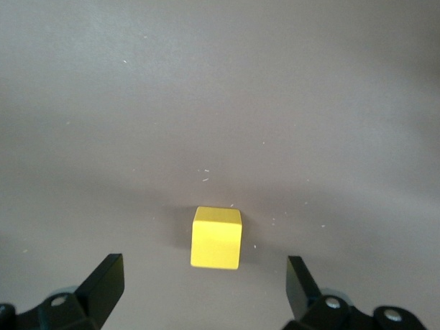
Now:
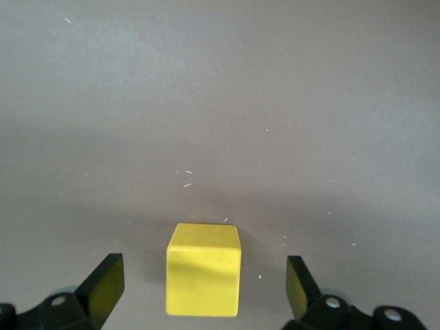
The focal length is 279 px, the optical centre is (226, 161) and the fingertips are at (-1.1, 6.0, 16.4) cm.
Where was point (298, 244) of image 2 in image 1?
[283, 224]
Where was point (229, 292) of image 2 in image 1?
[233, 254]
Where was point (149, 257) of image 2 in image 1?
[176, 230]
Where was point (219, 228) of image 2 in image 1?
[227, 211]
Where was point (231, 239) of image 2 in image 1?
[236, 218]
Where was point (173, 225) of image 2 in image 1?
[194, 207]
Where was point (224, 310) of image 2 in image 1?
[229, 265]
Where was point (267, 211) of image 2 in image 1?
[261, 200]
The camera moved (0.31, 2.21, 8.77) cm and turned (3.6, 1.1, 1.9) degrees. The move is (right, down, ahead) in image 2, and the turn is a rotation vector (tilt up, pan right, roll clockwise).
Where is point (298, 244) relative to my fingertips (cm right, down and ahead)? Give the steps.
Same point in image 1: (283, 224)
Lens distortion: small
Corrected for the turn = (283, 224) rotated by (-3.6, -1.1, -1.9) degrees = (281, 241)
Disparity in x = 281 - 298 = -17 px
Pixels from centre = 281 - 226 = 55 px
Depth = (focal length * move right - pixels from centre * move ahead) / disparity = (279 * 0.31 - 55 * 8.77) / (-17) = (86.49 - 482.35) / (-17) = -395.86 / (-17) = 23.3 cm
Right of the camera = (x - centre x) * depth / focal length = (298 - 226) * 23.3 / 279 = 6.0 cm
Down from the camera = (y - centre y) * depth / focal length = (244 - 161) * 23.3 / 279 = 6.9 cm
From the fingertips = (right, down, depth) - fingertips = (6.0, 6.9, 23.3) - (-1.1, 6.0, 16.4) = (7.1, 0.9, 6.9) cm
Between the fingers? no
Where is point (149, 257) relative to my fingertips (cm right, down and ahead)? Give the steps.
Same point in image 1: (176, 230)
Lens distortion: small
Corrected for the turn = (176, 230) rotated by (-3.6, -1.1, -1.9) degrees = (172, 251)
Disparity in x = 172 - 149 = 23 px
Pixels from centre = 172 - 226 = -54 px
Depth = (focal length * move right - pixels from centre * move ahead) / disparity = (279 * 0.31 - (-54) * 8.77) / 23 = (86.49 - (-473.58)) / 23 = 560.07 / 23 = 24.4 cm
Right of the camera = (x - centre x) * depth / focal length = (149 - 226) * 24.4 / 279 = -6.7 cm
Down from the camera = (y - centre y) * depth / focal length = (257 - 161) * 24.4 / 279 = 8.4 cm
From the fingertips = (right, down, depth) - fingertips = (-6.7, 8.4, 24.4) - (-1.1, 6.0, 16.4) = (-5.6, 2.4, 8.0) cm
Between the fingers? no
